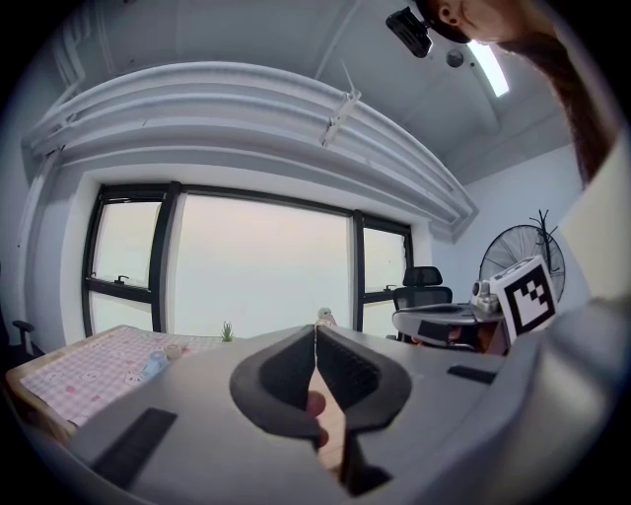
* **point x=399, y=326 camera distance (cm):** 17.6
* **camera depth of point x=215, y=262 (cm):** 102.5
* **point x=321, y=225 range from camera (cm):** 141.9
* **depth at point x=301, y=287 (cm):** 125.3
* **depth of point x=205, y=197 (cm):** 104.6
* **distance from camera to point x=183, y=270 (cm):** 92.1
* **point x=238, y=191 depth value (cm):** 110.0
